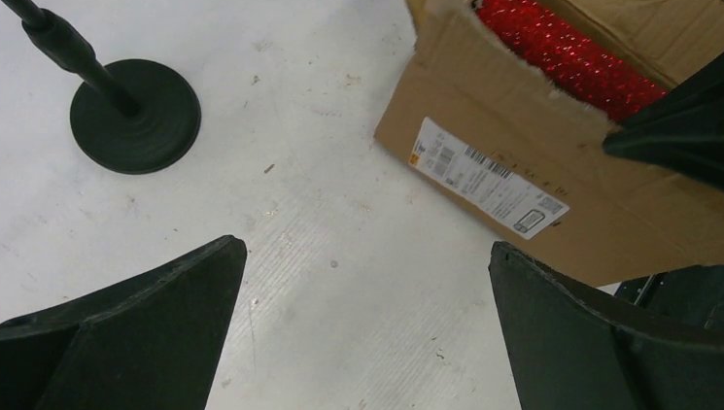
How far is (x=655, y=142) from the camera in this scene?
19.1 cm

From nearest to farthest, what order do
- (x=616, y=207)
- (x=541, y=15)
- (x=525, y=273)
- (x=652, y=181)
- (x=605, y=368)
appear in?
(x=605, y=368)
(x=525, y=273)
(x=652, y=181)
(x=616, y=207)
(x=541, y=15)

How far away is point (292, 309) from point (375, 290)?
0.258 feet

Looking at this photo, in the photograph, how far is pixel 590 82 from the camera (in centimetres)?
29.5

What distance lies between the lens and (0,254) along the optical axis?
36.8 centimetres

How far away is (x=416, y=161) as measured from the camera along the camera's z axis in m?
0.390

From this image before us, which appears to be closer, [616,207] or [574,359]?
[574,359]

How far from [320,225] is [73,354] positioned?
333 mm

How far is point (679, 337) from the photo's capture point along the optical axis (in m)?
0.064

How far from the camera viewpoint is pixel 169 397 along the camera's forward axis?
0.101 m

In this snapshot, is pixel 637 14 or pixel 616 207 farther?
pixel 637 14

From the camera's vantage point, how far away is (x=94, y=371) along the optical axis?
0.247ft

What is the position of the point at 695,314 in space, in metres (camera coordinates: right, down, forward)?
(0.353, 0.116, 0.426)

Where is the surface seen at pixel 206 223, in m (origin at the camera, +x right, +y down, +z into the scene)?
(-0.142, 0.017, 0.392)

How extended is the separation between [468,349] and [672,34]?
1.017 feet

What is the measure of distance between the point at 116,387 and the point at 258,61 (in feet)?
1.293

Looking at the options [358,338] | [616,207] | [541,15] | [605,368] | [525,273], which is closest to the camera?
[605,368]

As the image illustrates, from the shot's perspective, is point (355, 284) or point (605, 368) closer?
point (605, 368)

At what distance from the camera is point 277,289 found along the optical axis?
388 millimetres

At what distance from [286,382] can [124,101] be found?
0.280m

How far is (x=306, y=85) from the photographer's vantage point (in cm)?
42.8

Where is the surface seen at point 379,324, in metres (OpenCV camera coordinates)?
(0.017, 0.111, 0.392)

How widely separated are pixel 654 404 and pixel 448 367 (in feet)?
1.173
